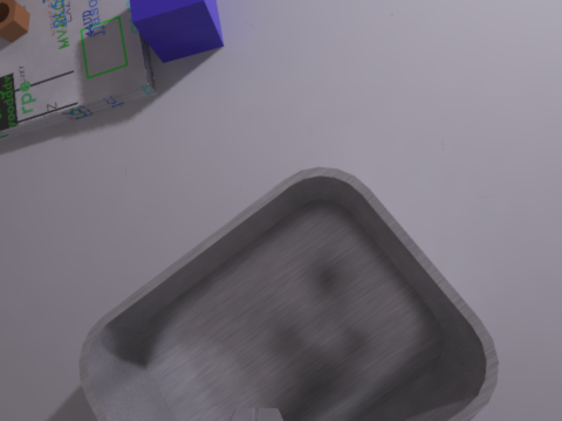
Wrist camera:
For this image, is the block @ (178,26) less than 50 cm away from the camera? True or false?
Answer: true
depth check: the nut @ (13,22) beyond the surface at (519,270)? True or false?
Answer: true
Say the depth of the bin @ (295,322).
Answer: 22.0 cm
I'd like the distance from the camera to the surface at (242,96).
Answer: 25.0 cm
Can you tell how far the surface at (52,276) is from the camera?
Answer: 24.4 cm
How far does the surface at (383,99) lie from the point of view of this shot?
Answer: 24.0 cm
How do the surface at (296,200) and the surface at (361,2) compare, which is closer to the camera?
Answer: the surface at (296,200)
